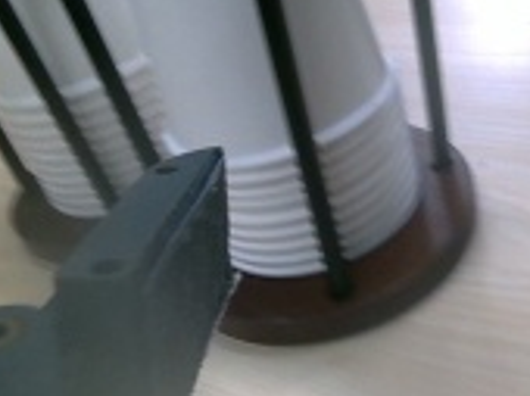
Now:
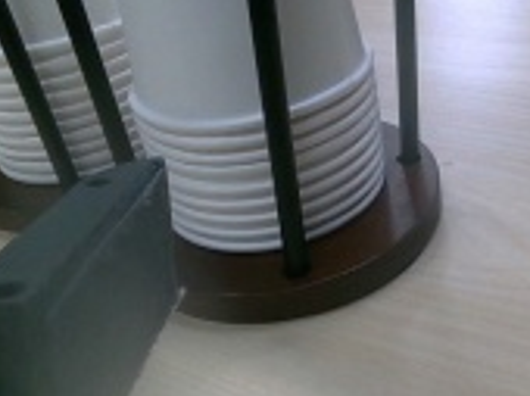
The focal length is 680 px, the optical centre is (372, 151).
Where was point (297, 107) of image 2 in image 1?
[324, 137]
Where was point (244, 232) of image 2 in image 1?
[286, 258]
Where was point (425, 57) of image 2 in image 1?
[450, 49]
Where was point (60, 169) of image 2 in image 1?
[107, 204]
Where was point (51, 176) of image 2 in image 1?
[99, 210]
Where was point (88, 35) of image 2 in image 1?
[115, 74]
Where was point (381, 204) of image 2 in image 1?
[418, 216]
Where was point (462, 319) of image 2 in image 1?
[505, 327]
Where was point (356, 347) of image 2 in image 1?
[404, 363]
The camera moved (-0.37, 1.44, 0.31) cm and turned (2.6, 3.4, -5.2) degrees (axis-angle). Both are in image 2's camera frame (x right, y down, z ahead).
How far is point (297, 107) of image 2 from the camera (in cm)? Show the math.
In image 1: (324, 137)
Lens distortion: small
Corrected for the turn = (324, 137) rotated by (-2.6, -3.4, 5.2) degrees = (283, 162)
Shift in y = 162 - 107 = 55 px
Pixels from centre = 162 - 151 = 11 px
Depth = (focal length × move down - pixels from centre × move ahead) / shift = (680 × 1.44 - 11 × 0.31) / 55 = (979.2 - 3.41) / 55 = 975.79 / 55 = 17.7 cm
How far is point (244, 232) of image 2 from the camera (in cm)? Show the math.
In image 1: (286, 258)
Lens distortion: small
Corrected for the turn = (286, 258) rotated by (-2.6, -3.4, 5.2) degrees = (233, 281)
Shift in y = 281 - 232 = 49 px
Pixels from centre = 281 - 151 = 130 px
Depth = (focal length × move down - pixels from centre × move ahead) / shift = (680 × 1.44 - 130 × 0.31) / 49 = (979.2 - 40.3) / 49 = 938.9 / 49 = 19.2 cm
